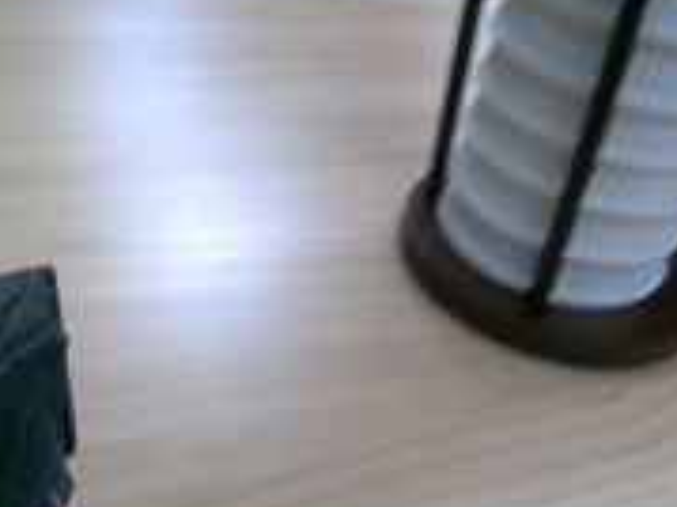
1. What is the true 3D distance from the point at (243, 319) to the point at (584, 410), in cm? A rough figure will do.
10
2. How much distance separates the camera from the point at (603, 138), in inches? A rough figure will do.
8
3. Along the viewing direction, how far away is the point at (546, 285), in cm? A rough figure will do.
24
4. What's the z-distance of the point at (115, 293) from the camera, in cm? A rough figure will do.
24
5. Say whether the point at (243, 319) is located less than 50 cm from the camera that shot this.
Yes
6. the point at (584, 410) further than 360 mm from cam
No
